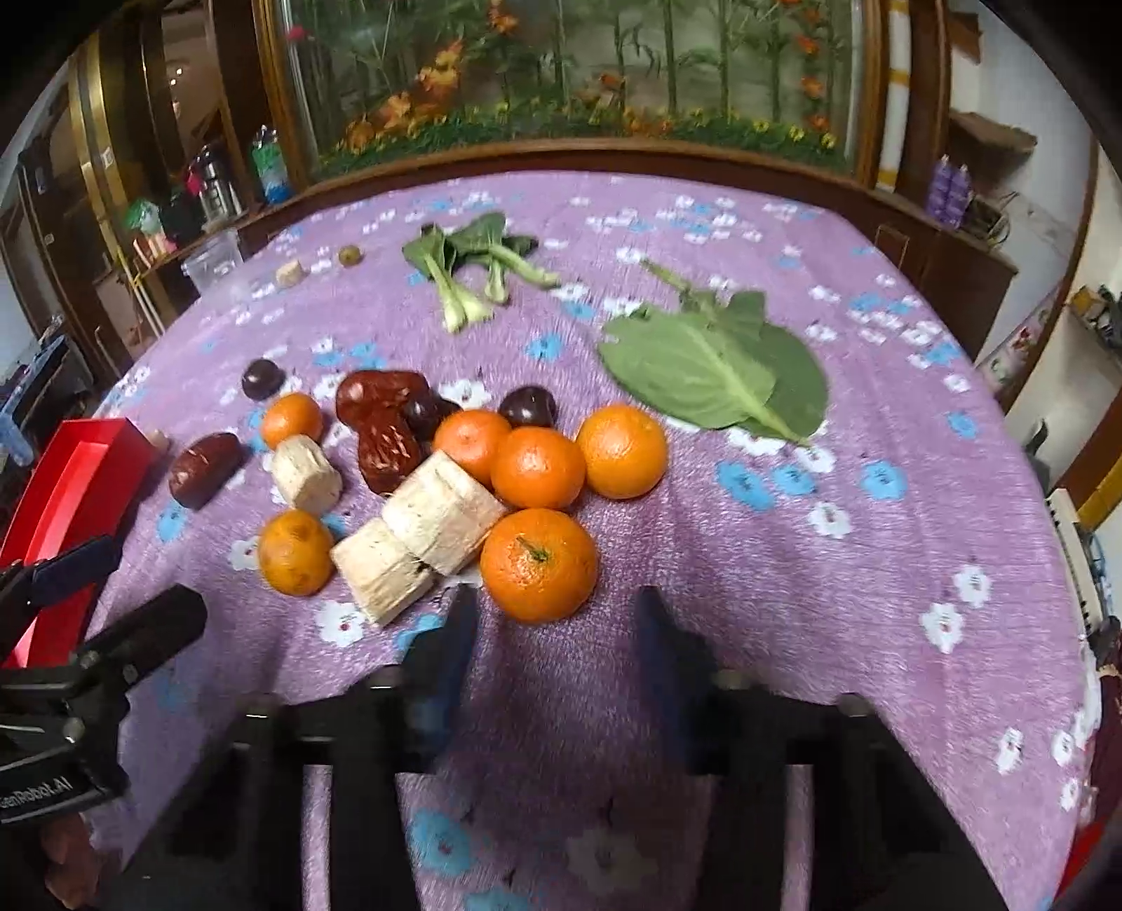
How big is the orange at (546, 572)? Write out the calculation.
Physical size ~ 3.6 cm
Opposite edges: (497, 523), (580, 606)
Size in pixels = sqrt((580 - 497)**2 + (606 - 523)**2) = 117 px
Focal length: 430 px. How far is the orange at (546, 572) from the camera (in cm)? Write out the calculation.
Distance from the camera = focal length * physical size / size in pixels = 430 * 3.6 / 117 = 13.2 cm
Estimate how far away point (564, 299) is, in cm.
26.8
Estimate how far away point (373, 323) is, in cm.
27.3
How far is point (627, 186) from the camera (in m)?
0.451
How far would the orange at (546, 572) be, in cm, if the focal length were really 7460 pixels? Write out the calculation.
Distance from the camera = focal length * physical size / size in pixels = 7460 * 3.6 / 117 = 229.5 cm
